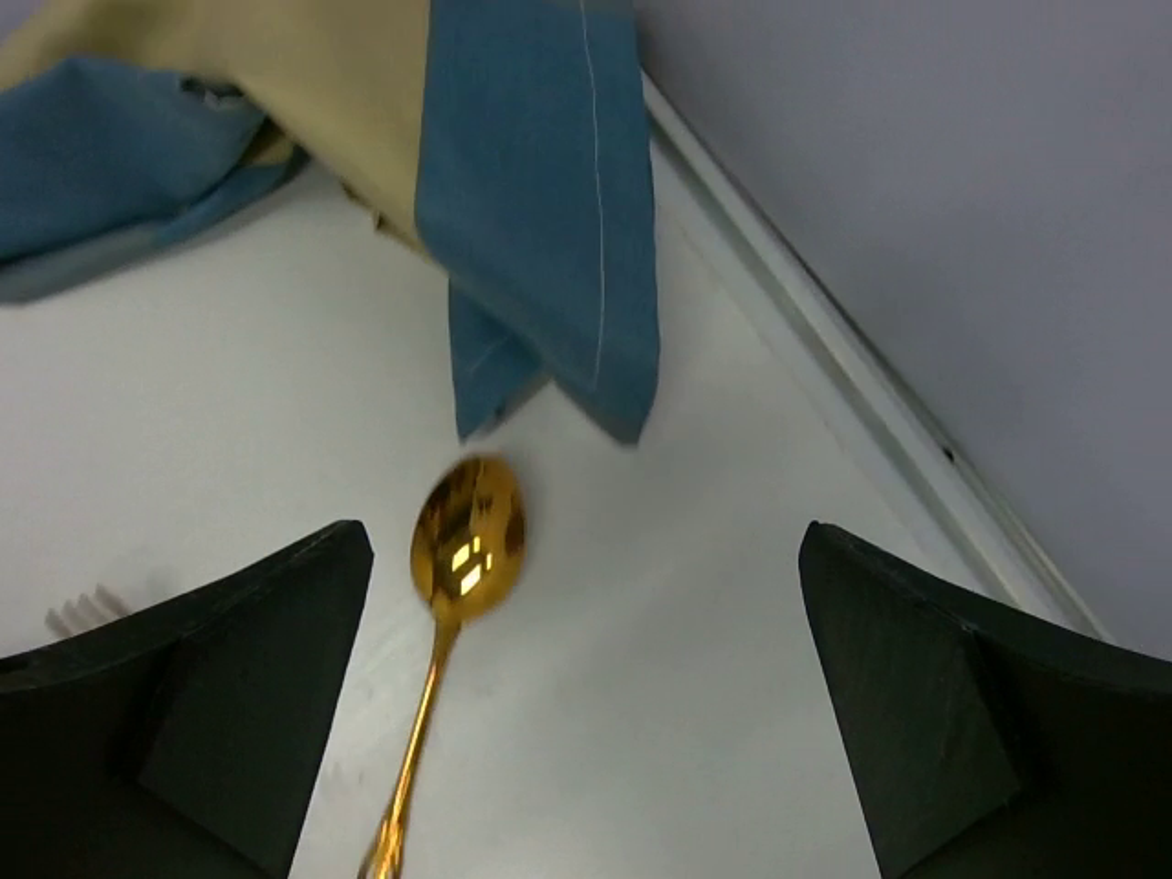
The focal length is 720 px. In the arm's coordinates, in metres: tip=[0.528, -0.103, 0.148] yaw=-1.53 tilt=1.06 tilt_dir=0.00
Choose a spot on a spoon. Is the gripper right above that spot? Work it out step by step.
Spoon: pixel (469, 530)
Where the gripper would land: (562, 562)
Error right in the image ~ -0.035 m
Error up in the image ~ 0.011 m
Image right, in the arm's axes = (cos(yaw), sin(yaw)) = (cos(-1.53), sin(-1.53)) = (0.041, -0.999)
Image up, in the arm's axes = (-sin(yaw), cos(yaw)) = (0.999, 0.041)
Move = error right * image right + error up * image up = -0.035 * (0.041, -0.999) + 0.011 * (0.999, 0.041) = (0.010, 0.035) m
New position = tip + move = (0.528, -0.103) + (0.010, 0.035) = (0.538, -0.068) m
Distance to move = sqrt(0.010**2 + 0.035**2) = 0.036 m
Lined up (within 0.02 m)? 0.036 >= 0.02, so no
